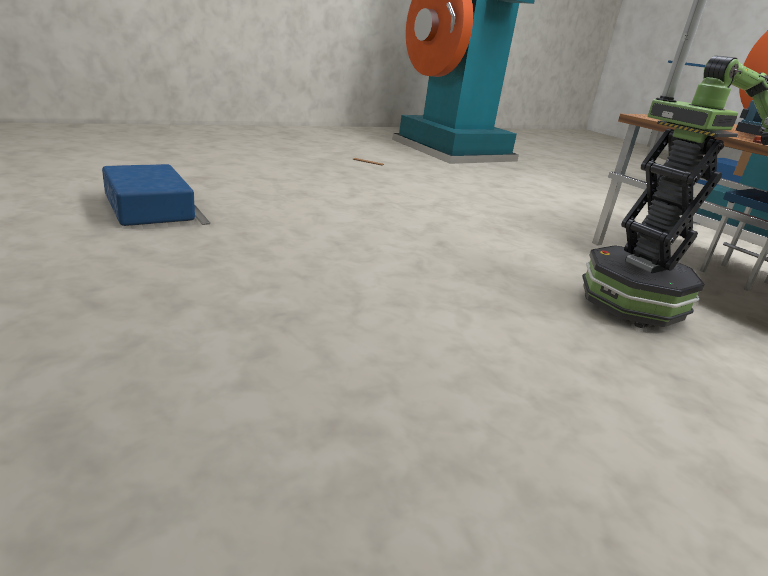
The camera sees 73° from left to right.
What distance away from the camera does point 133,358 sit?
1909 millimetres

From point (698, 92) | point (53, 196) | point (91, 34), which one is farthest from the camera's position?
point (91, 34)

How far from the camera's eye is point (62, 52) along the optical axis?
4795 mm

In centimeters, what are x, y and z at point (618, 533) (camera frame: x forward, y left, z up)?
(146.2, -65.5, -68.6)

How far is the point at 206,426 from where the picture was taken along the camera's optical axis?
64.76 inches

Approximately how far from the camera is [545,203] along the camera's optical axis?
4.48 metres

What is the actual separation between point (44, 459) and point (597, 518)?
1570 mm

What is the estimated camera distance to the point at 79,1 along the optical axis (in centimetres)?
470.2

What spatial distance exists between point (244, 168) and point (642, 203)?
306.2cm

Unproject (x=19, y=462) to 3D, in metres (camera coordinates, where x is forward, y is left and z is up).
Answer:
(1.439, 1.003, -0.480)

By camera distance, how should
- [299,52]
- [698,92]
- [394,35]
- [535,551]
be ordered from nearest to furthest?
[535,551] → [698,92] → [299,52] → [394,35]

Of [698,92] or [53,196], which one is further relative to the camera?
[53,196]

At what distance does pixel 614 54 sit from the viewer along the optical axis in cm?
854.3

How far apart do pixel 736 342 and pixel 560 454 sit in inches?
57.98

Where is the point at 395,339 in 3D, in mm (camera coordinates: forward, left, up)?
(2236, -49, -220)

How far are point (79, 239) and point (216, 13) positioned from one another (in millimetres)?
3615

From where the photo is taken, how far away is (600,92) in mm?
8851

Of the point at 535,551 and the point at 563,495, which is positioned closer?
the point at 535,551

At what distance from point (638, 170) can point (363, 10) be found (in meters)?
3.79

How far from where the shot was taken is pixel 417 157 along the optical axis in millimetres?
5520

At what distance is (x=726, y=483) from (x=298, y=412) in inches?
55.55

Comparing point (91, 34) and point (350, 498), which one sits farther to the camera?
point (91, 34)

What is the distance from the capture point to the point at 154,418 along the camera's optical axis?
1650 millimetres
